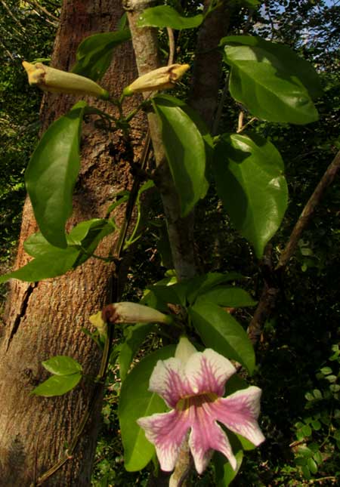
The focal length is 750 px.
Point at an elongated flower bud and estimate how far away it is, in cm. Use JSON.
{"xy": [62, 81], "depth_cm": 45.3}
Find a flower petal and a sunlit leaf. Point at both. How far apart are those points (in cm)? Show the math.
Flower petal: at (208, 439), depth ≈ 45.5 cm
Sunlit leaf: at (251, 186), depth ≈ 47.2 cm
Offset across the image ≈ 15.7 cm
Depth offset = 47.2 - 45.5 = 1.7 cm
Straight-line distance = sqrt(offset across the image^2 + depth offset^2) = sqrt(15.7^2 + 1.7^2) = 15.8 cm
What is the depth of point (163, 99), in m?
0.46
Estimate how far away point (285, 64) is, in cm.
47.7
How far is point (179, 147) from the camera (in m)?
0.45
